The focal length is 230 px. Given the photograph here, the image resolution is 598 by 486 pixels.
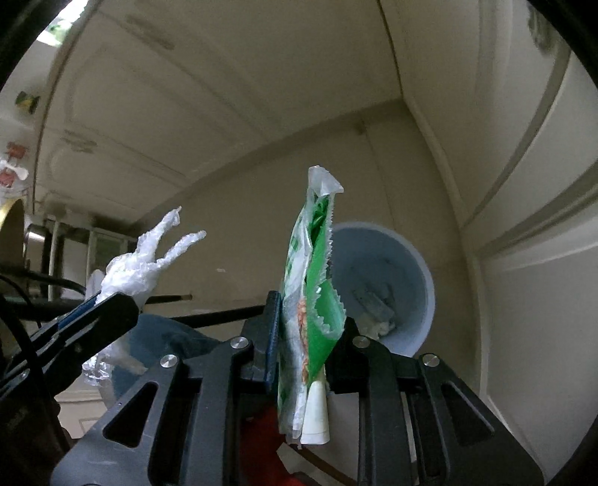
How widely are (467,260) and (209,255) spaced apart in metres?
0.802

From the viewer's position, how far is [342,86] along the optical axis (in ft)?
1.533

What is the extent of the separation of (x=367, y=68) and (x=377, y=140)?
22.9 cm

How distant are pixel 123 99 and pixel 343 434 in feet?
3.411

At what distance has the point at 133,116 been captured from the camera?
42.2 cm

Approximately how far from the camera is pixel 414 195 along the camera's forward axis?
0.528 m

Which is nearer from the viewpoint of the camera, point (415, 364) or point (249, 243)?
point (415, 364)

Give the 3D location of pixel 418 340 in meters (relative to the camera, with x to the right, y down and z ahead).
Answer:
(0.187, 0.150, 0.290)

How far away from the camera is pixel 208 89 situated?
42.1 cm

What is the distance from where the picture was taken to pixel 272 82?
17.29 inches

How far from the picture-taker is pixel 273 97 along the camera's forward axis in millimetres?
484

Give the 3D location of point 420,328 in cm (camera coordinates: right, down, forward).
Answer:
(19.8, 13.7, 30.7)

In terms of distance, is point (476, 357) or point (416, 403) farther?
point (476, 357)

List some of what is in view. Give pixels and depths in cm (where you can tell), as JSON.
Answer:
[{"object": "window", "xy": [62, 27]}, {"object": "pale blue bin", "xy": [381, 283], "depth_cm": 47.7}, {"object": "green checked snack wrapper", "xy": [310, 283]}]

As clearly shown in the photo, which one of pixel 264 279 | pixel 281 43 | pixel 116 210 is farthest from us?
pixel 116 210

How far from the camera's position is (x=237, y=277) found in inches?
28.38

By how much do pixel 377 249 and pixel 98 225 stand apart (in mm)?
1368

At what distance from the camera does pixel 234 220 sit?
76.7cm
